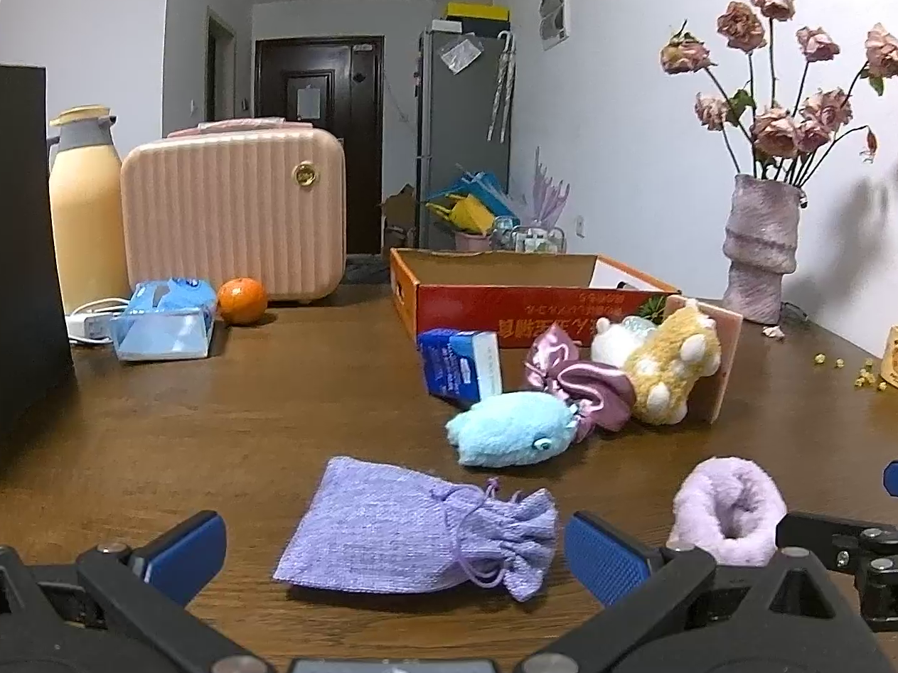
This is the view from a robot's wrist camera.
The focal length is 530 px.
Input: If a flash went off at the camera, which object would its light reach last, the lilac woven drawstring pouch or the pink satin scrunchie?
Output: the pink satin scrunchie
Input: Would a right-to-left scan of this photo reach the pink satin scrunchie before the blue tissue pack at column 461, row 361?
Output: yes
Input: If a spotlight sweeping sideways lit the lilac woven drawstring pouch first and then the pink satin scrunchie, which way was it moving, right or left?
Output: right
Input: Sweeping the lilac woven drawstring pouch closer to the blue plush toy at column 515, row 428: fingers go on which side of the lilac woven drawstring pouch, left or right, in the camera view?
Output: left
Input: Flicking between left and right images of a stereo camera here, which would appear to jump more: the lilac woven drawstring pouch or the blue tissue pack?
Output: the lilac woven drawstring pouch
